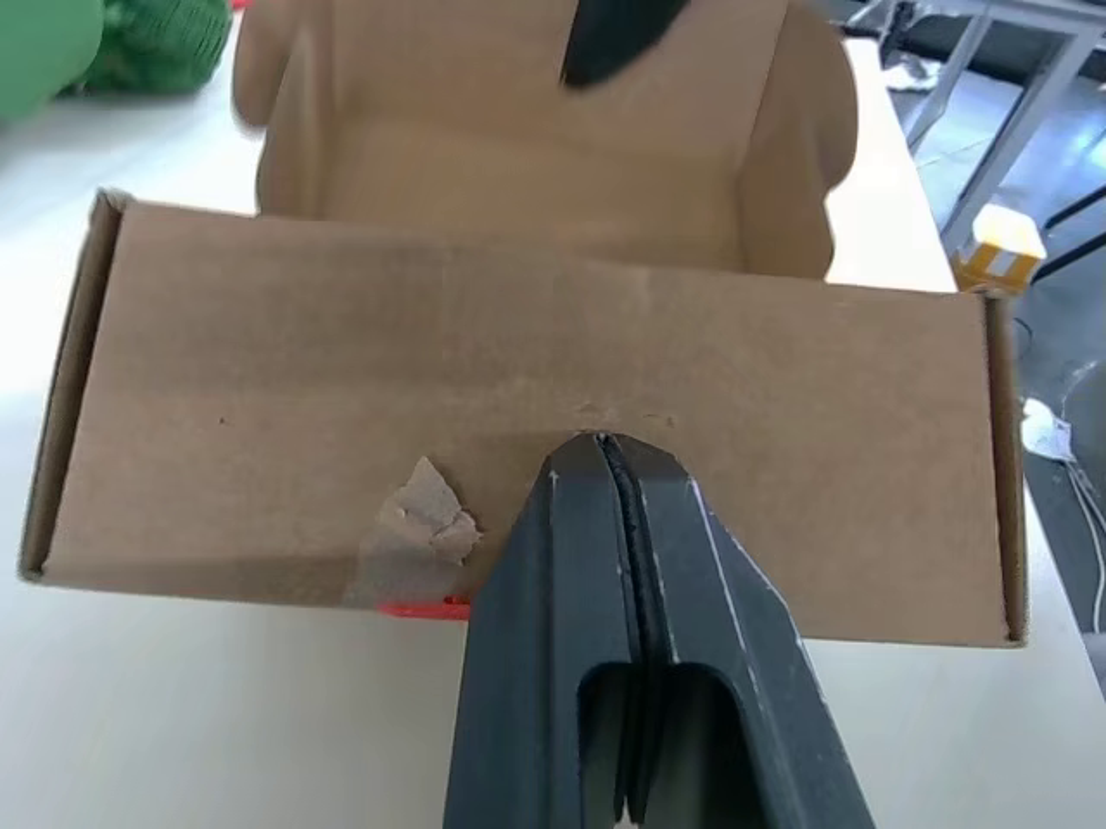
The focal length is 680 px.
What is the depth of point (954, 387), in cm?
11.3
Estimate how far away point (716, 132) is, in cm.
31.1
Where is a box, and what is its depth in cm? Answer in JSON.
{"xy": [263, 372], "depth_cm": 10.7}
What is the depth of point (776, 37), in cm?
28.2
